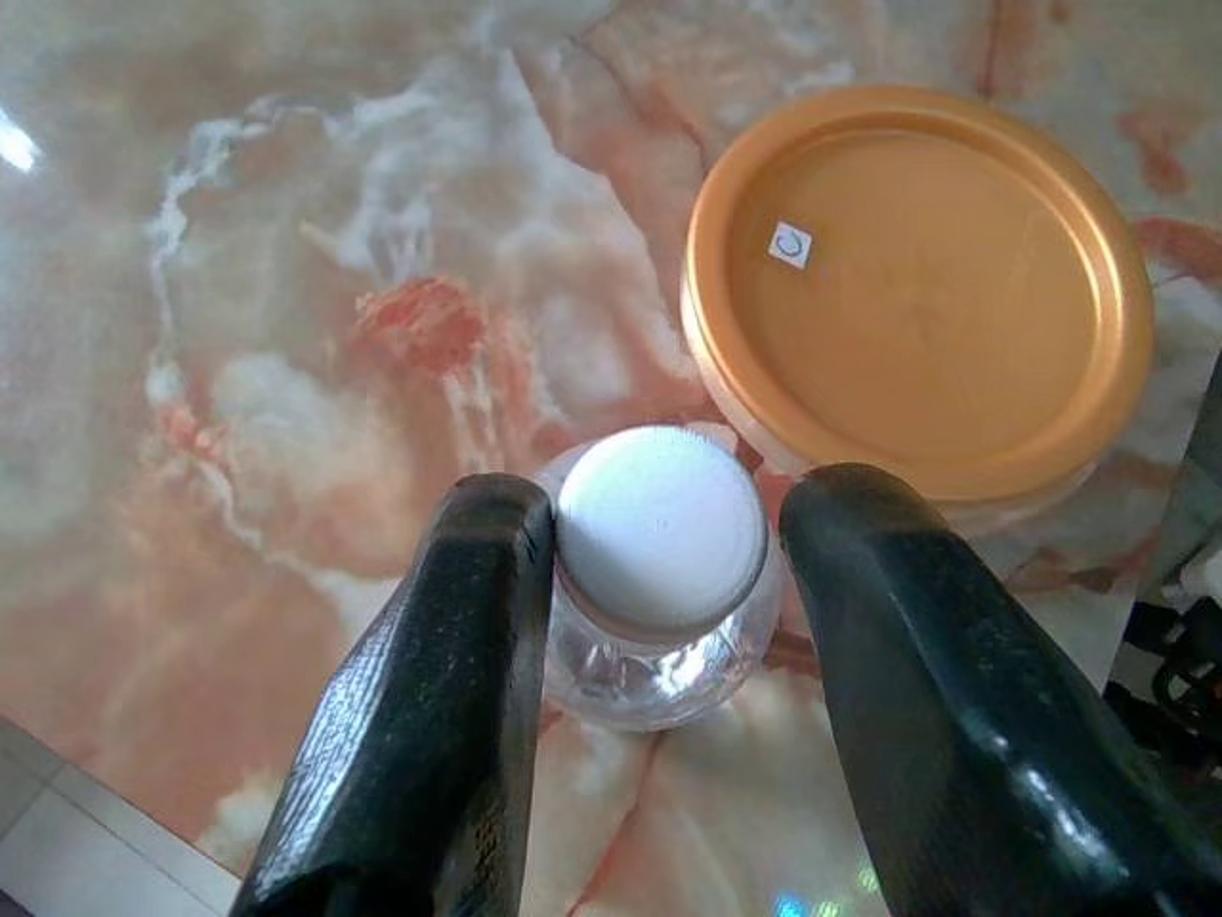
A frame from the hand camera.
[INFO] the white cap grasp width: 2.6 centimetres.
